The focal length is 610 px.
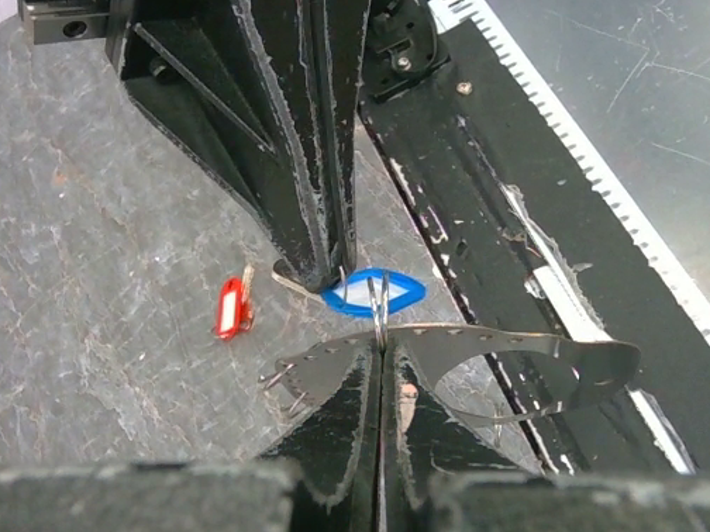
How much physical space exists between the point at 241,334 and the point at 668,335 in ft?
0.92

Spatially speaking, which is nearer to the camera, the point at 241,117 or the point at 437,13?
the point at 241,117

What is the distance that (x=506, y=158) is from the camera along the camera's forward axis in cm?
42.6

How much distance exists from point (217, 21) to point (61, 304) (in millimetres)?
416

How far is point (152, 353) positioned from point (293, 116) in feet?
1.18

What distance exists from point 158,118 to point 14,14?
65.9 centimetres

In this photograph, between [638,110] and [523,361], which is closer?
[523,361]

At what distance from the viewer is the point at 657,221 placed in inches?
14.75

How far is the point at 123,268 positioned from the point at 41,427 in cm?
13.3

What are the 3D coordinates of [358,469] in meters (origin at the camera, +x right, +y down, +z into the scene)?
(0.001, 0.026, 0.078)

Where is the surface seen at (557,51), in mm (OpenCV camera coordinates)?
(152, -161, 449)

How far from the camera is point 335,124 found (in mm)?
147

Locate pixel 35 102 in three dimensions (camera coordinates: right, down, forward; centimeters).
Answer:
(-31.3, -16.1, 61.9)

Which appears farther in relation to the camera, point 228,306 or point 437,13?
point 437,13

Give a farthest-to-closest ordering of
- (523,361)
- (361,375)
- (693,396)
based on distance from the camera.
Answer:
(523,361), (693,396), (361,375)

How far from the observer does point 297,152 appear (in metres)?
0.14

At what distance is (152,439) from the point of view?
0.43 m

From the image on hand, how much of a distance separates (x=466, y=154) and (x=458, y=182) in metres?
0.02

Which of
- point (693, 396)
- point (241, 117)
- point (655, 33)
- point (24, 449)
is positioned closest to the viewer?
point (241, 117)

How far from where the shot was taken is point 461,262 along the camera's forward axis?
0.41 m

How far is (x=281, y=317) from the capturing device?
0.43 meters

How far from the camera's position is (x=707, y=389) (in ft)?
1.07

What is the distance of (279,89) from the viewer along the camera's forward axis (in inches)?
5.31
